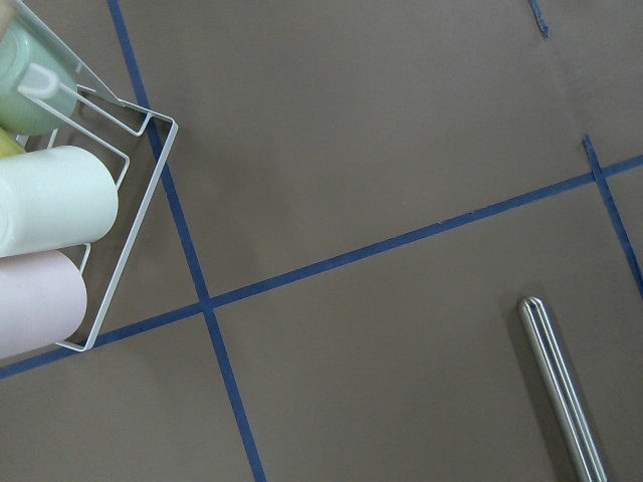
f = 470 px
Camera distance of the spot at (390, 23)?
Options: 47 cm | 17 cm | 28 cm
47 cm
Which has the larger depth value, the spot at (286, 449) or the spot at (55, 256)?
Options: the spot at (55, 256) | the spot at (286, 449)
the spot at (286, 449)
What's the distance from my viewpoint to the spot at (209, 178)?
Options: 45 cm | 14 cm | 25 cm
45 cm
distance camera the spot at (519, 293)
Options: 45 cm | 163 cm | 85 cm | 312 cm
45 cm
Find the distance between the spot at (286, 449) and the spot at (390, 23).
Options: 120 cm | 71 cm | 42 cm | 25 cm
42 cm
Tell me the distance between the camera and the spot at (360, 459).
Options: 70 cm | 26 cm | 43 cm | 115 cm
43 cm
